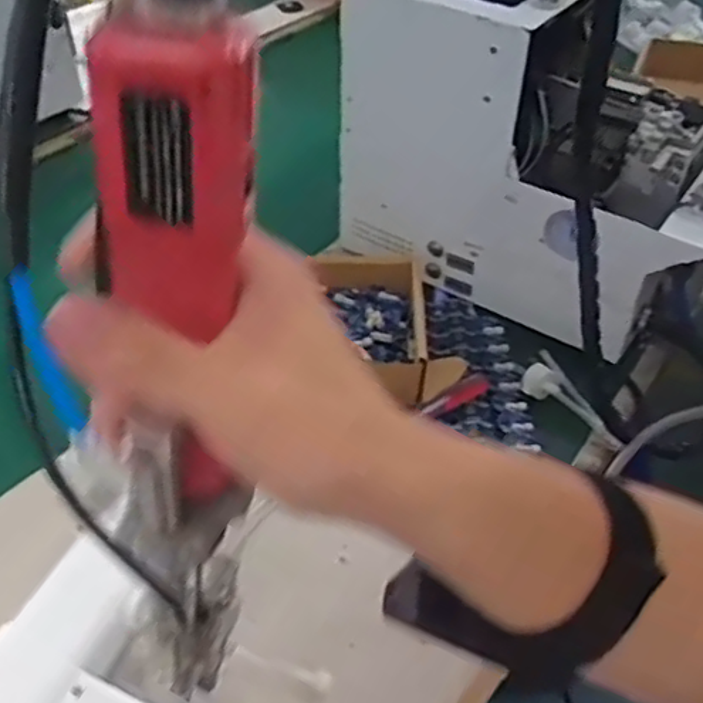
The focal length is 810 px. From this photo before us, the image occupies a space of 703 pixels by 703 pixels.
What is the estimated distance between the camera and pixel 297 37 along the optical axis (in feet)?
4.06

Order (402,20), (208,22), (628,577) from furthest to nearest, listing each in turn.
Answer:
(402,20) > (628,577) > (208,22)

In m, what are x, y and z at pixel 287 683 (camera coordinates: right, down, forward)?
(-0.039, 0.201, 0.498)

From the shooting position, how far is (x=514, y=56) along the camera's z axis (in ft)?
1.96

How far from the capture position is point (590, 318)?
20.36 inches

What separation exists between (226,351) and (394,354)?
453 mm

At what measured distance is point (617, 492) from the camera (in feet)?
1.05

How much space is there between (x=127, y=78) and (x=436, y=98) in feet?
1.64

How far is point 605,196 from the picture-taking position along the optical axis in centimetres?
67.8

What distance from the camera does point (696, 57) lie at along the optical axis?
1.15 m

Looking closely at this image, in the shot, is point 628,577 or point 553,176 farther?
point 553,176

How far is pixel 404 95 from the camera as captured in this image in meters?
0.67

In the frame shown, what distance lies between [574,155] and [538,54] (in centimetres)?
9.3

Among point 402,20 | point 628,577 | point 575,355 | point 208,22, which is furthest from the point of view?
point 575,355

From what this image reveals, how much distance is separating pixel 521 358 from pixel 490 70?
0.816 ft

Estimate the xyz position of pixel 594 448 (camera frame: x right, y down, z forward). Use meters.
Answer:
(0.197, 0.078, 0.659)

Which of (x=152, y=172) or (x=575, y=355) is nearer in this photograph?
(x=152, y=172)

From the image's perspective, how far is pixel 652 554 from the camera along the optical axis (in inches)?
12.08

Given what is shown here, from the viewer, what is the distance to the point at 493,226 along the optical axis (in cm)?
70.3

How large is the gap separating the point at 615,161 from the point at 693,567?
1.527 feet

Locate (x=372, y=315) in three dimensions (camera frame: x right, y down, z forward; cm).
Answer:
(1.9, -3.1, 70.5)

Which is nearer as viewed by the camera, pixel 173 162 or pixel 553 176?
pixel 173 162

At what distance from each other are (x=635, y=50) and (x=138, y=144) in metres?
1.33
